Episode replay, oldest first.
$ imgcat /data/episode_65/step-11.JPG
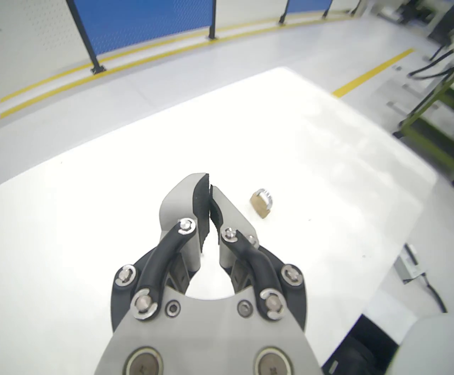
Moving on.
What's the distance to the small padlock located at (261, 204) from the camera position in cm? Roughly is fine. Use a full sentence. The range from the camera to the small padlock located at (261, 204) is 30 cm.
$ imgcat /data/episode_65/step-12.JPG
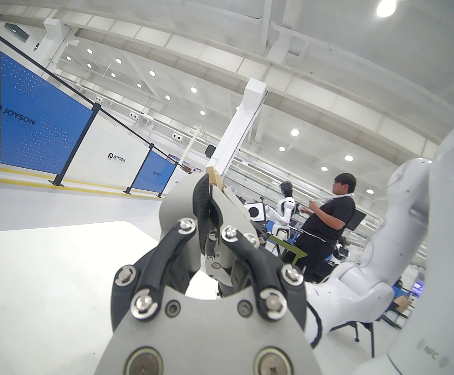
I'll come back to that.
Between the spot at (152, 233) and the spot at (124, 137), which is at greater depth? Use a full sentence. Depth comparison of the spot at (152, 233) and the spot at (124, 137): the farther is the spot at (124, 137).
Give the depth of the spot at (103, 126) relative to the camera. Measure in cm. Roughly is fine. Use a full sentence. In this image, the depth of the spot at (103, 126) is roughly 233 cm.
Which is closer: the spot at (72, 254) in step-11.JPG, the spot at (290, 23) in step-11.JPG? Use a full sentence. Out of the spot at (72, 254) in step-11.JPG and the spot at (290, 23) in step-11.JPG, closest to the camera is the spot at (72, 254) in step-11.JPG.
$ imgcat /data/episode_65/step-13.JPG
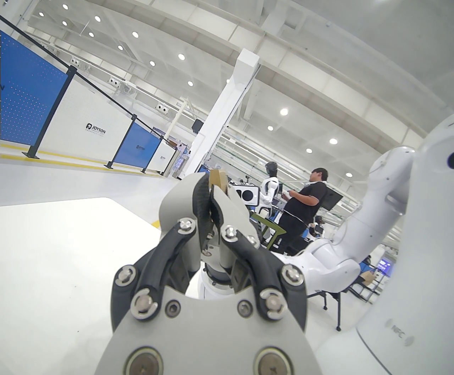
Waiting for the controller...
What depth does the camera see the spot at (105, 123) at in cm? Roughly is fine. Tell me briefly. The camera depth at the spot at (105, 123) is 270 cm.
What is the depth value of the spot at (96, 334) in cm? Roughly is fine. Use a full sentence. The distance between the lens and the spot at (96, 334) is 24 cm.
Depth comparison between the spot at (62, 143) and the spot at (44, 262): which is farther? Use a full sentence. Of the spot at (62, 143) and the spot at (44, 262), the more distant from the viewpoint is the spot at (62, 143).
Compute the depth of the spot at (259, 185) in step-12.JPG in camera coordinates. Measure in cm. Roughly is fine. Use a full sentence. The spot at (259, 185) in step-12.JPG appears at a camera distance of 652 cm.
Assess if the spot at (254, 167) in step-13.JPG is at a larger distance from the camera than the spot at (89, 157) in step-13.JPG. Yes.
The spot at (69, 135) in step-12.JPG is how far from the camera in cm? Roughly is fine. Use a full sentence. By my estimate, the spot at (69, 135) in step-12.JPG is 195 cm from the camera.
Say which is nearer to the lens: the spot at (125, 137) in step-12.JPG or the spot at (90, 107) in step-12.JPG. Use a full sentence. Depth-wise, of the spot at (125, 137) in step-12.JPG and the spot at (90, 107) in step-12.JPG, the nearer is the spot at (90, 107) in step-12.JPG.
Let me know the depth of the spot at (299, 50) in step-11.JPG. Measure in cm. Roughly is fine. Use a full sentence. From where the picture was taken, the spot at (299, 50) in step-11.JPG is about 207 cm away.
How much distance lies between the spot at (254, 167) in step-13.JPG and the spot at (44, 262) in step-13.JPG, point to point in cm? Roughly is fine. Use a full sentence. The segment joining the spot at (254, 167) in step-13.JPG and the spot at (44, 262) in step-13.JPG has a length of 602 cm.
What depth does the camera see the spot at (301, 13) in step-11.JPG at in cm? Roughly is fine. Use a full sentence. Looking through the camera, the spot at (301, 13) in step-11.JPG is about 282 cm away.
